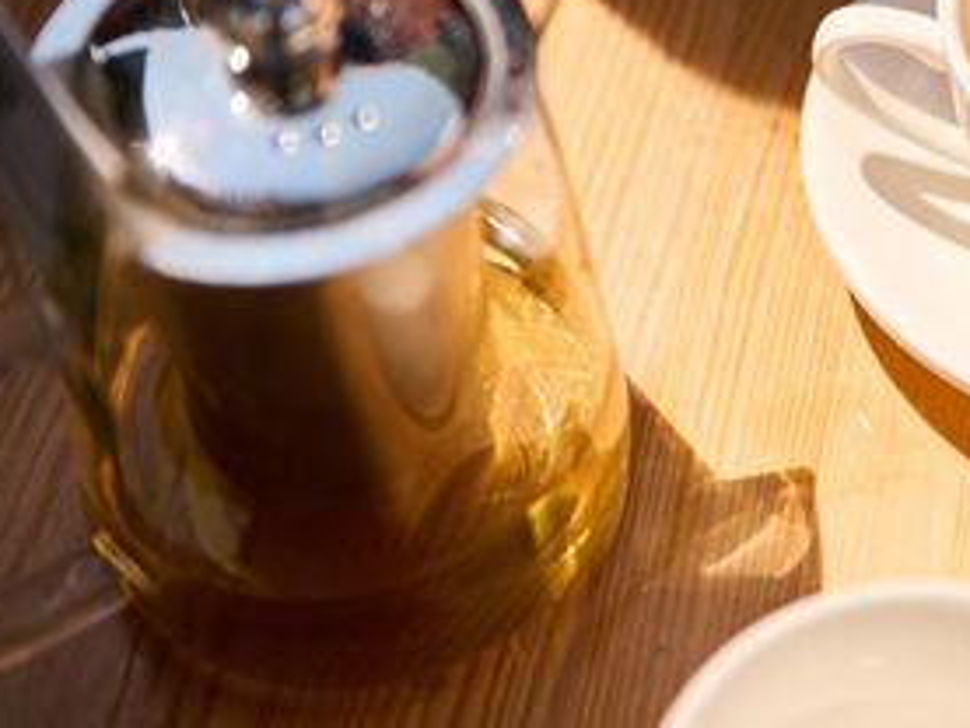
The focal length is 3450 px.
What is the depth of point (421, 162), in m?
0.605
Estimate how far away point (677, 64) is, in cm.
79.4
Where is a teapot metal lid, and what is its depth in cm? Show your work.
Pixel: (295, 82)
Opposite edges: (40, 61), (530, 71)
Apparent size = sqrt((530 - 40)^2 + (71 - 61)^2) = 490 px
Real size ≈ 8.6 cm
Depth = focal length * real size / apparent size = 3450 * 8.6 / 490 = 60.6 cm
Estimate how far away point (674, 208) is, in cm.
76.5
